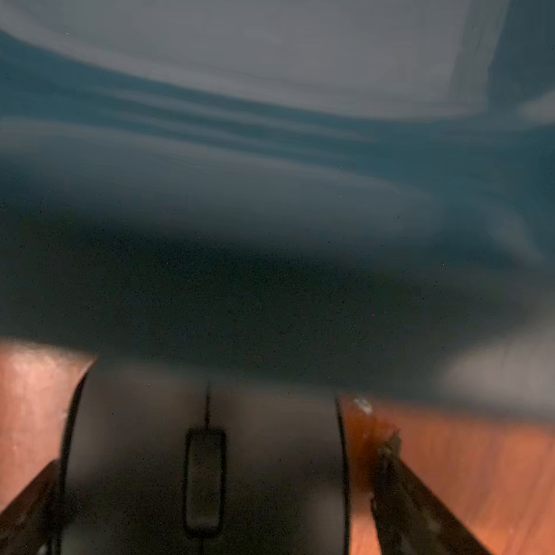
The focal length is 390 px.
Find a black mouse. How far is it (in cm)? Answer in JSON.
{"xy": [203, 480], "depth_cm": 6.9}
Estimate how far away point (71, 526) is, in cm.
7.1
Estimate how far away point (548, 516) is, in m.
0.097
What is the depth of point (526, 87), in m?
0.072
